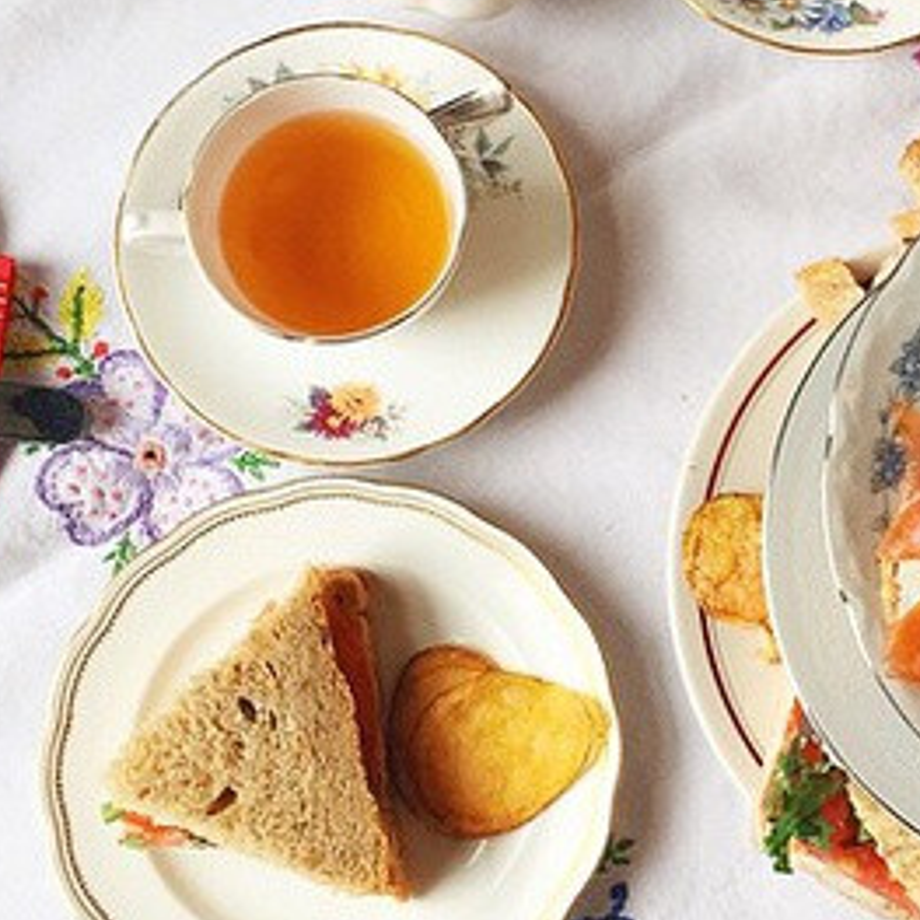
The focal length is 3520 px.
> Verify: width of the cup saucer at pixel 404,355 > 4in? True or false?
True
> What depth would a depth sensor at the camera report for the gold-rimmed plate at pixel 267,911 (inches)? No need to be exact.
43in
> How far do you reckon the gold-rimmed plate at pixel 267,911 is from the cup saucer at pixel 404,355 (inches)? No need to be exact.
7in
